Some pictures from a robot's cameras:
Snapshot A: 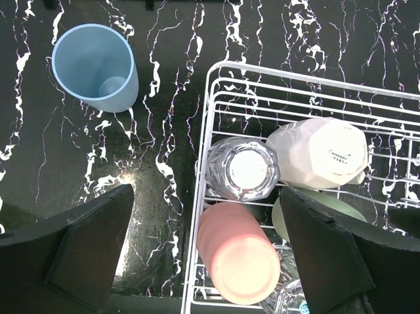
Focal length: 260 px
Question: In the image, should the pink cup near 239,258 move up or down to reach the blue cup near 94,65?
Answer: Up

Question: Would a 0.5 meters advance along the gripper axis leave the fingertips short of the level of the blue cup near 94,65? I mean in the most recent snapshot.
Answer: No

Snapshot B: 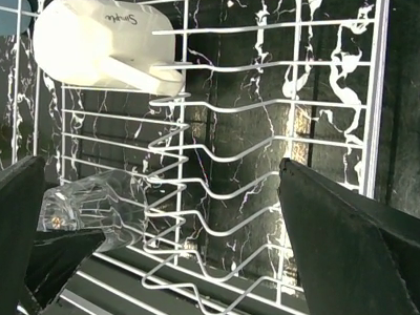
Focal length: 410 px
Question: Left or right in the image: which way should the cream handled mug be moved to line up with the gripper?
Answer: Right

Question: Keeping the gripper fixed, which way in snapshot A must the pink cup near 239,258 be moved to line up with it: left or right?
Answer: Left

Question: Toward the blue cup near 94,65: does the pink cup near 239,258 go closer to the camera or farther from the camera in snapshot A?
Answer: Farther

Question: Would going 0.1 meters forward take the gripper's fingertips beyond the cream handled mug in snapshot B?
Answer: No

